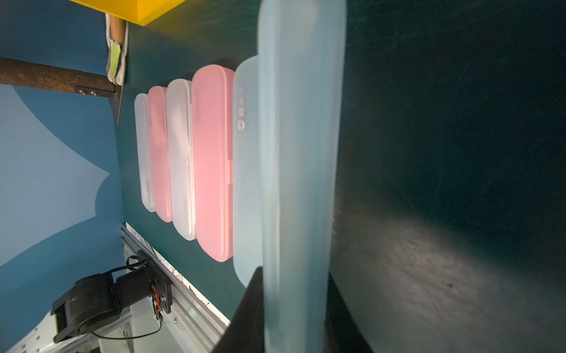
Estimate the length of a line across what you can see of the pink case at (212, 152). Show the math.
Physical size: about 21.5 cm
Edges: (211, 256), (213, 65)
Size in the image = sqrt((213 - 211)^2 + (256 - 65)^2) = 191 px
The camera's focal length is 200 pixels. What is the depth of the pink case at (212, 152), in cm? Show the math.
Distance from the camera = focal length * physical size / size in the image = 200 * 21.5 / 191 = 22.5 cm
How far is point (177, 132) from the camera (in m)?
0.284
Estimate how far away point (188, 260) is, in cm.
34.2
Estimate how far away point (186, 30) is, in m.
0.276
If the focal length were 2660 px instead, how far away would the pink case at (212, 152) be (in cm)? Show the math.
Distance from the camera = focal length * physical size / size in the image = 2660 * 21.5 / 191 = 299.4 cm
